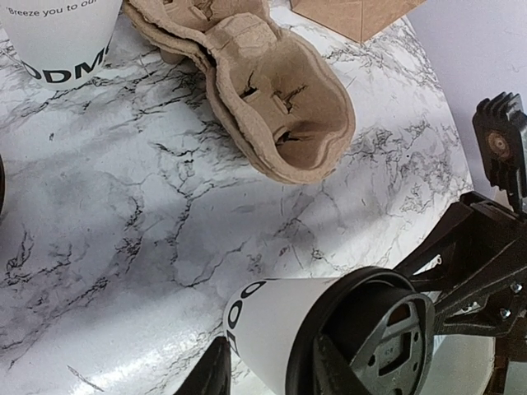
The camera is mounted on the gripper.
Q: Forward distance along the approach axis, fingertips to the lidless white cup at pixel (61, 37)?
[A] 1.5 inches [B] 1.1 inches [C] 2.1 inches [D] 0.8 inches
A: [C]
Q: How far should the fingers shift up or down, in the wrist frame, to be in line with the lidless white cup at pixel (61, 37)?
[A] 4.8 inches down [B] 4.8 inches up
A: [B]
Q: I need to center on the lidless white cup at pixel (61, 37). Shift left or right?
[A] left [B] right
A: [A]
